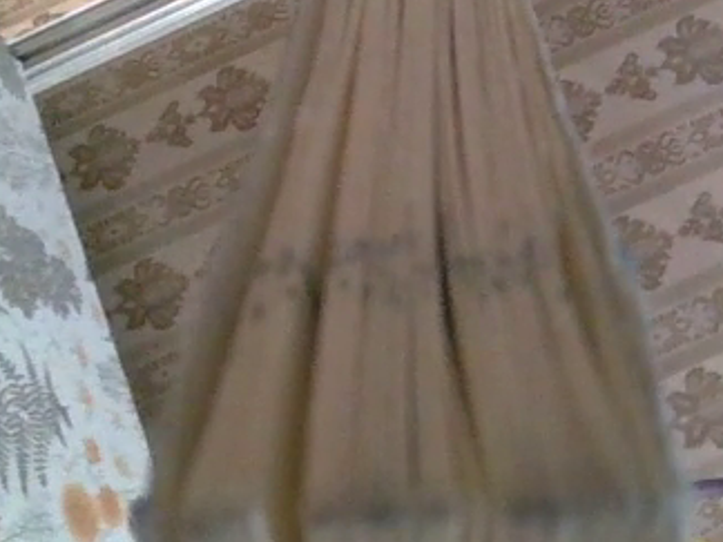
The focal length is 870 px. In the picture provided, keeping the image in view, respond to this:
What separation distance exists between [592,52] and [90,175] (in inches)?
18.96

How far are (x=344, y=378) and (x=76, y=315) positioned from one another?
0.670 metres

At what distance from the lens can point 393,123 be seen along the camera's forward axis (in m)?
0.069

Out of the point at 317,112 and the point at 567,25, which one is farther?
the point at 567,25

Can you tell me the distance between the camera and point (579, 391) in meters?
0.059

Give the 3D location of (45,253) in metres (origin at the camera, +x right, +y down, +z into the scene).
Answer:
(-0.243, -0.015, 0.687)

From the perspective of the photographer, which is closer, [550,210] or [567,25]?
[550,210]

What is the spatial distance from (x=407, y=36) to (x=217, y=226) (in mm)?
742

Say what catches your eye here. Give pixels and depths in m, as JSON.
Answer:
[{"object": "rough paper page block", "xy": [420, 324], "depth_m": 0.062}]

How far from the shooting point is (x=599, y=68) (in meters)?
0.761

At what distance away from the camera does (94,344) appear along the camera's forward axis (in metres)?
0.704

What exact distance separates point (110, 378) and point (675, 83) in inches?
21.25

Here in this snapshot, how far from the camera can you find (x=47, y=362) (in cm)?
62.0

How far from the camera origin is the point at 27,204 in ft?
2.260

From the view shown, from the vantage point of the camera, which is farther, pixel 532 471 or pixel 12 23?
pixel 12 23

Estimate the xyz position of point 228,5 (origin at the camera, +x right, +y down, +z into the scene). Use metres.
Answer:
(-0.128, -0.256, 0.827)

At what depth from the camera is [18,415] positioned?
0.561 metres

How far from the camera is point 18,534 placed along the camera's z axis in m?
0.515
